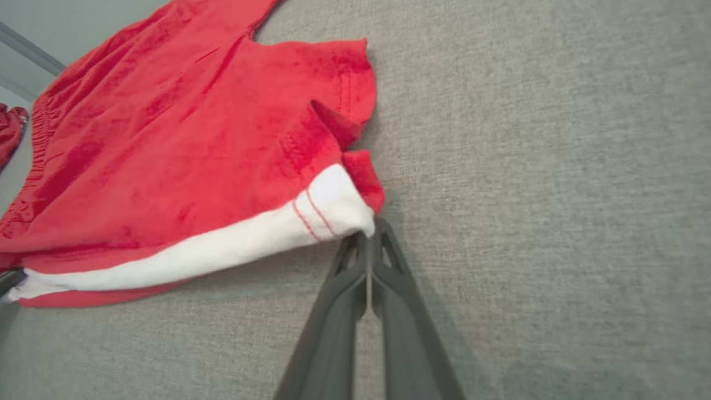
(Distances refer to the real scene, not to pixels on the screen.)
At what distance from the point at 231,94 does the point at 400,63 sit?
10.3cm

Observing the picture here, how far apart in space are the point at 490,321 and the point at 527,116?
78mm

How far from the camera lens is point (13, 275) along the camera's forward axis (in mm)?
206

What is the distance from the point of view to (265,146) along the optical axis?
15.5 centimetres

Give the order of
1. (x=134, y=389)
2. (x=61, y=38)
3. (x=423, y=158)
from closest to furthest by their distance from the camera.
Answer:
(x=423, y=158) < (x=134, y=389) < (x=61, y=38)

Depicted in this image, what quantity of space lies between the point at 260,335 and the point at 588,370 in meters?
0.117

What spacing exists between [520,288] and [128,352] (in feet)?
0.627

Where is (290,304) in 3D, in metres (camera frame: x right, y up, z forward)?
(-0.027, -0.044, 0.129)

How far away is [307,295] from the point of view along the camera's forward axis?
0.128m

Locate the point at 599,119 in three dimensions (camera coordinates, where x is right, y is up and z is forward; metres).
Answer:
(0.088, 0.029, 0.109)

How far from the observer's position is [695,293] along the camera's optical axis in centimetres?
8.3

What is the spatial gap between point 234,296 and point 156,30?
262mm

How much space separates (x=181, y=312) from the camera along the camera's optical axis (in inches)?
5.98

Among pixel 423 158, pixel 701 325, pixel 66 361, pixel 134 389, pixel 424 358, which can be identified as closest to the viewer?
pixel 424 358

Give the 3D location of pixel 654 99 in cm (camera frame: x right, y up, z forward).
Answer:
(10.5, 3.5, 10.4)

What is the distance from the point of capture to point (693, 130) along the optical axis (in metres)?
0.096

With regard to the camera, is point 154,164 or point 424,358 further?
point 154,164

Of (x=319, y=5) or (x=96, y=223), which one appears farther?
(x=319, y=5)

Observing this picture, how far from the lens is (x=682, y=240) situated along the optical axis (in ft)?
0.289

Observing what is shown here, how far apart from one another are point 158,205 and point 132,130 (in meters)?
0.087

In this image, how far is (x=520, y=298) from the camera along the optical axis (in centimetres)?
9.9

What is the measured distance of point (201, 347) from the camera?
0.141 meters

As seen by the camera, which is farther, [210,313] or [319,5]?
[319,5]
